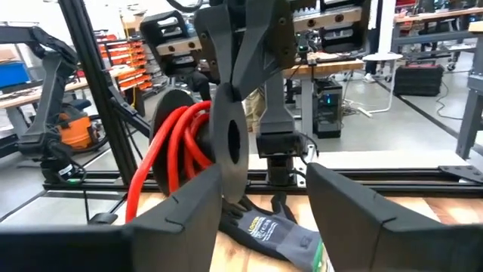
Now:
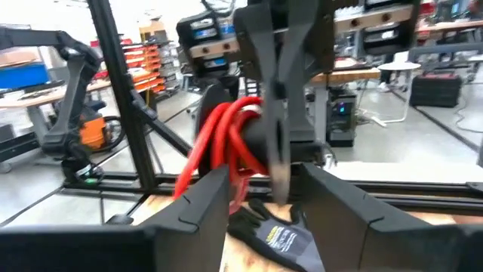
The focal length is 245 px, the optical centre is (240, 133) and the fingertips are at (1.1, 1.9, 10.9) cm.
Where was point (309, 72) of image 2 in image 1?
[267, 71]
